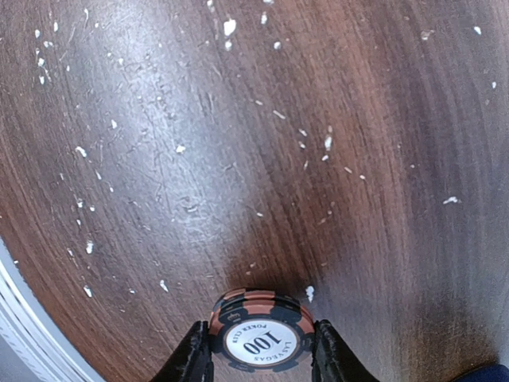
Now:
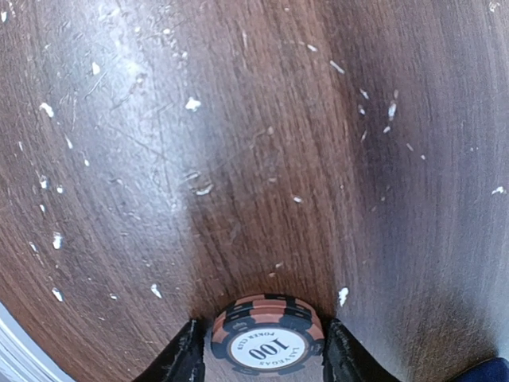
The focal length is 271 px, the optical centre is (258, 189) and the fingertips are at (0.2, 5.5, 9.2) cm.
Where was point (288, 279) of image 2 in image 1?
[261, 277]
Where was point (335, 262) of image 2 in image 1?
[297, 263]
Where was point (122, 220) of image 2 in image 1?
[137, 230]
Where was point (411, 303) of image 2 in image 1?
[377, 303]
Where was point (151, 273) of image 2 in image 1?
[159, 271]
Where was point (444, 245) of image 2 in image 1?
[400, 251]
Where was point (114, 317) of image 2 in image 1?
[132, 308]
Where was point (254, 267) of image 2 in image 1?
[234, 266]
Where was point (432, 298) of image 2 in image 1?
[398, 299]
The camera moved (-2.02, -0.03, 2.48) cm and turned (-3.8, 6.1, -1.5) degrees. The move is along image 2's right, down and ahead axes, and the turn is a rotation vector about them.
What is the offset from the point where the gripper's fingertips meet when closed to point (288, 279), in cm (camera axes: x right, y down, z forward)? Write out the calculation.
In image 1: (261, 277)
Lens distortion: small
Without the rotation = (261, 277) rotated by (3.8, -6.1, 1.5) degrees = (230, 258)
Disparity in x = 230 − 288 = -58 px
Pixels from centre = 230 − 258 = -28 px
Depth = (focal length × move right − pixels from centre × move ahead) / disparity = (271 × (-2.02) − (-28) × 2.48) / (-58) = (-547.42 − (-69.44)) / (-58) = -477.98 / (-58) = 8.2 cm
Right of the camera ≈ 1.0 cm
Down from the camera ≈ 2.9 cm
From the fingertips = (right, down, depth) − fingertips = (1.0, 2.9, 8.2) − (0.2, 5.5, 9.2) = (0.8, -2.6, -1.0) cm
Is that point where the fingertips would close? no
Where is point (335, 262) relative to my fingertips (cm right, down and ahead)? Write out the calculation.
In image 1: (297, 263)
Lens distortion: small
Without the rotation = (297, 263) rotated by (3.8, -6.1, 1.5) degrees = (266, 244)
Disparity in x = 266 − 335 = -69 px
Pixels from centre = 266 − 258 = 8 px
Depth = (focal length × move right − pixels from centre × move ahead) / disparity = (271 × (-2.02) − 8 × 2.48) / (-69) = (-547.42 − 19.84) / (-69) = -567.26 / (-69) = 8.2 cm
Right of the camera ≈ 2.5 cm
Down from the camera ≈ 2.3 cm
From the fingertips = (right, down, depth) − fingertips = (2.5, 2.3, 8.2) − (0.2, 5.5, 9.2) = (2.3, -3.2, -1.0) cm
Is that point where the fingertips would close? no
